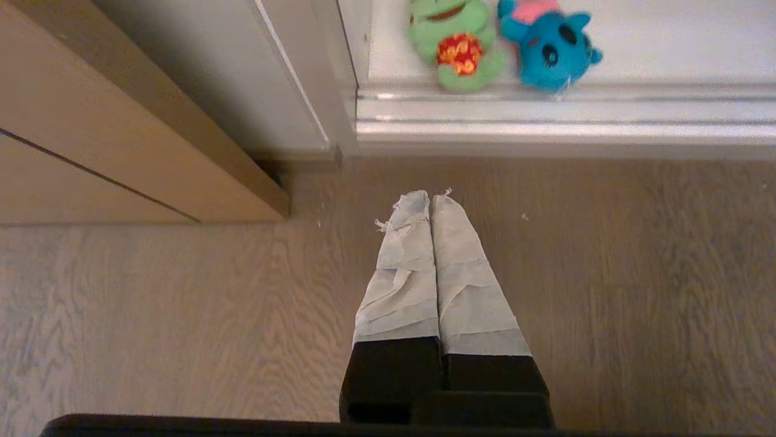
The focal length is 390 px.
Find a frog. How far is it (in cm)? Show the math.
Pixel: (453, 32)
Opposite edges: (413, 46), (491, 46)
Size in pixels = 491 - 413 = 78 px
Physical size ≈ 12.3 cm
Distance = focal length × physical size / size in pixels = 390 × 12.3 / 78 = 61.5 cm
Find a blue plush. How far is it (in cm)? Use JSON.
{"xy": [559, 53], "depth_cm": 56.9}
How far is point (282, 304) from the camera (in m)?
0.670
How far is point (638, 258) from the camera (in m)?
0.655
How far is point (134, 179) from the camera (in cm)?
45.6
